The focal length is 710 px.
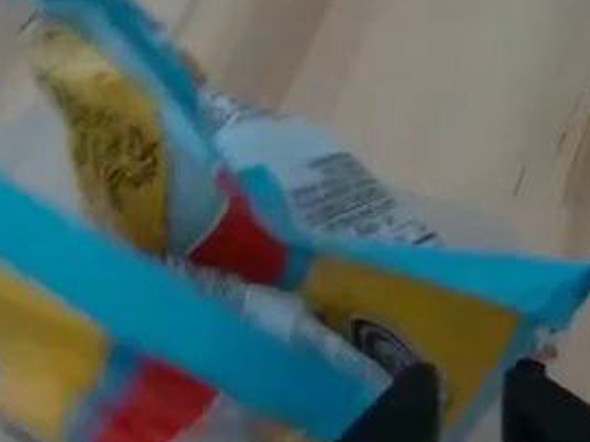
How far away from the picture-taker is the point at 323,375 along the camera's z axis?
0.104 meters

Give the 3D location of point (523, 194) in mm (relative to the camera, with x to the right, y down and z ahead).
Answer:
(82, -10, 246)

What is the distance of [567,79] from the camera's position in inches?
10.31

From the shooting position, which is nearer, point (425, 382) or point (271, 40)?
point (425, 382)

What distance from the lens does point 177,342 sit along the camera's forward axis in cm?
10.7

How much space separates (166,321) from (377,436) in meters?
0.043

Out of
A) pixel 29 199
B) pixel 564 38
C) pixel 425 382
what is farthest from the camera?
pixel 564 38

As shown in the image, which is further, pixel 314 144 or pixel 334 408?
pixel 314 144

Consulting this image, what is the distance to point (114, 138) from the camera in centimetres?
11.6

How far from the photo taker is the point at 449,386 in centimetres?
10.6

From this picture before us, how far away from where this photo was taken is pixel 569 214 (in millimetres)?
241

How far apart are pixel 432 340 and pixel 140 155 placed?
2.10 inches

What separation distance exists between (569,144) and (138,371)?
0.642ft

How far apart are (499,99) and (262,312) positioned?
0.185 meters

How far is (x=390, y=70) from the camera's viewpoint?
0.273m

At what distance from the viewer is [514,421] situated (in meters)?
0.087

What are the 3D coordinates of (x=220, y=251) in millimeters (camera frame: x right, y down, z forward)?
(-11, 5, 115)

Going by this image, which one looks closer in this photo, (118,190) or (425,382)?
(425,382)

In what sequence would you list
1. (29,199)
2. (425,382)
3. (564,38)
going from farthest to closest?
(564,38) > (29,199) > (425,382)

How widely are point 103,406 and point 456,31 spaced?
21.5cm

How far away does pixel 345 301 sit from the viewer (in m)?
0.110

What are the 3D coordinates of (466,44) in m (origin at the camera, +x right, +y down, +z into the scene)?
(0.067, -0.069, 0.273)

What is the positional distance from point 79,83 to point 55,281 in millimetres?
30
